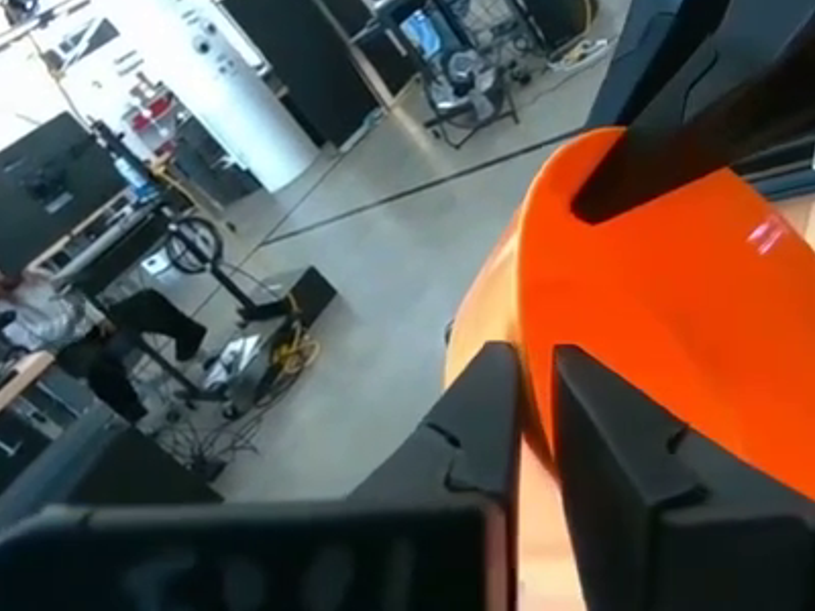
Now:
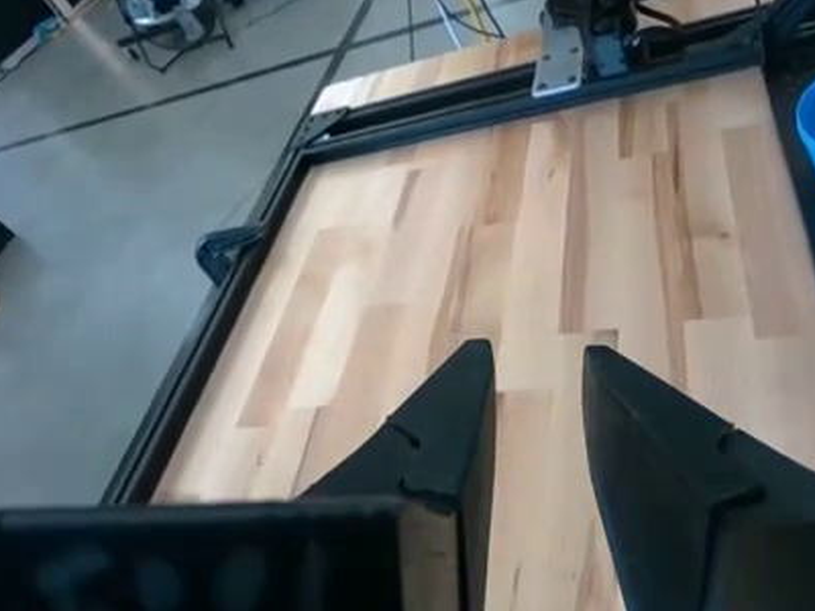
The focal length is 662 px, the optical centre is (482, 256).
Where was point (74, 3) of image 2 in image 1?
[395, 94]
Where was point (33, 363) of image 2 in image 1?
[341, 406]
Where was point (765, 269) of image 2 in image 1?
out of view
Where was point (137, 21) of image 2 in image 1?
[440, 105]
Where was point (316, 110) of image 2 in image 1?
hidden
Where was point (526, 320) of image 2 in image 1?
hidden
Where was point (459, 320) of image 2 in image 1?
hidden
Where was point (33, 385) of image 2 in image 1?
[339, 426]
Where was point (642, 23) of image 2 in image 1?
out of view
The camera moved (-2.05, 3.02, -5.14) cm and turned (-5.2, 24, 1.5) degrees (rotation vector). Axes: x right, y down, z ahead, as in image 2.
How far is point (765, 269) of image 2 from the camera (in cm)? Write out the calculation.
In image 1: out of view, so can't triangulate
Depth by eye ≈ 45.1 cm
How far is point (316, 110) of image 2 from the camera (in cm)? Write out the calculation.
In image 1: hidden, so can't triangulate
Depth by eye ≈ 84.0 cm
